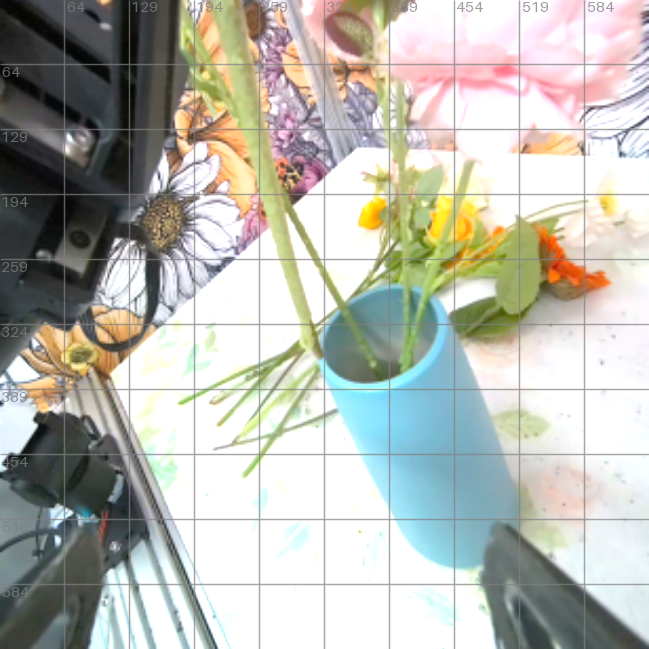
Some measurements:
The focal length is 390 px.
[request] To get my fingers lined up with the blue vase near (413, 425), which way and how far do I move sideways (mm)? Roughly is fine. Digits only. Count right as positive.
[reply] 62
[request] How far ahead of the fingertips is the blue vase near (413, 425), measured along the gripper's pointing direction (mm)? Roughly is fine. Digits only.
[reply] 88
